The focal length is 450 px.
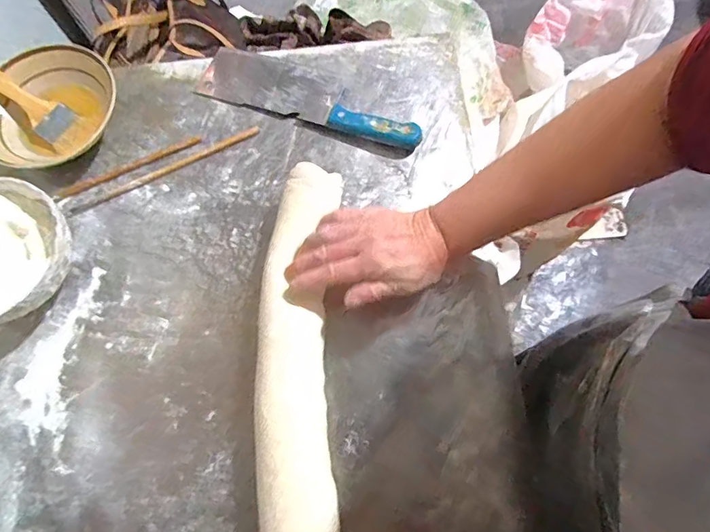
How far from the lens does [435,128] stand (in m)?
0.54

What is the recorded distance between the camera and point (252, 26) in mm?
881

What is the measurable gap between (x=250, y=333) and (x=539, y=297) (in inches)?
38.38

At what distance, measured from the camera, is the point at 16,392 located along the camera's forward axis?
1.552 feet

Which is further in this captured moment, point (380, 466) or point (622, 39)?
point (622, 39)

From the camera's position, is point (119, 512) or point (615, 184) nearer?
point (615, 184)

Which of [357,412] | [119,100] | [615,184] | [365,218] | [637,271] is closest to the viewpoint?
[615,184]

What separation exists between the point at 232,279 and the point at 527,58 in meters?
0.89

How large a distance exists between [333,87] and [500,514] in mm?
502

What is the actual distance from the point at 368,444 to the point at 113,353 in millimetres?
287

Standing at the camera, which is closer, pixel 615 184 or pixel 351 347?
pixel 615 184

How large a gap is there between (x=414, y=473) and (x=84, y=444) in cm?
33.5

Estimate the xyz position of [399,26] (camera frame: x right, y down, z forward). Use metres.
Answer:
(0.083, -0.453, 0.850)

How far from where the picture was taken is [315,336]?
1.432ft

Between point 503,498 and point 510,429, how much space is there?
63 millimetres

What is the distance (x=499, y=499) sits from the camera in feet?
1.40

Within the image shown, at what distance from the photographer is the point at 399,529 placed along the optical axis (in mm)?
431

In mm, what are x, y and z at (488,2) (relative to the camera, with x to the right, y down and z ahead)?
(429, -850, 1449)

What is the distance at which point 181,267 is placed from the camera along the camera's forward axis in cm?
50.5

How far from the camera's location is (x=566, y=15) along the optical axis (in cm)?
101.3

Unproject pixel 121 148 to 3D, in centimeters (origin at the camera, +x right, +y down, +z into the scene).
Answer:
(-28.3, -14.2, 54.7)

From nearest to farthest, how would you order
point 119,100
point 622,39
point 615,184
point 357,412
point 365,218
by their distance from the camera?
point 615,184
point 365,218
point 357,412
point 119,100
point 622,39

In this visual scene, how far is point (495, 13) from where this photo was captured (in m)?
1.44
